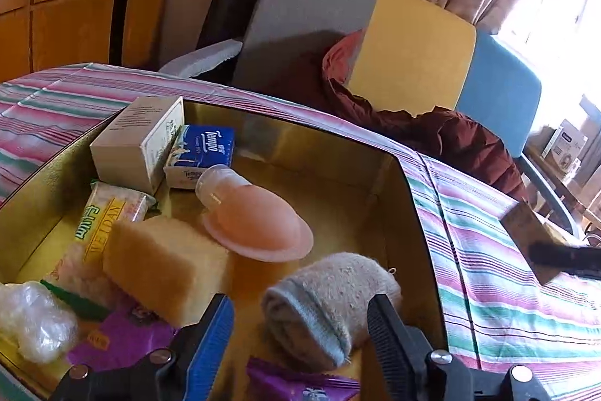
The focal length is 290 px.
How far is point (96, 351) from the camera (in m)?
0.10
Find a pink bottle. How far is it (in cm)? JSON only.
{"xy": [254, 216], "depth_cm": 17.8}
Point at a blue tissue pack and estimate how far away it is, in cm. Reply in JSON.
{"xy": [204, 157], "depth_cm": 22.5}
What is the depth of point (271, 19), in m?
0.80
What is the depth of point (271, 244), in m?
0.17
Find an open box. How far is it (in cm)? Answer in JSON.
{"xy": [330, 184], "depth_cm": 30.3}
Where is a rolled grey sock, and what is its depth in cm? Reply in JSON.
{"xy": [330, 308], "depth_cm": 13.9}
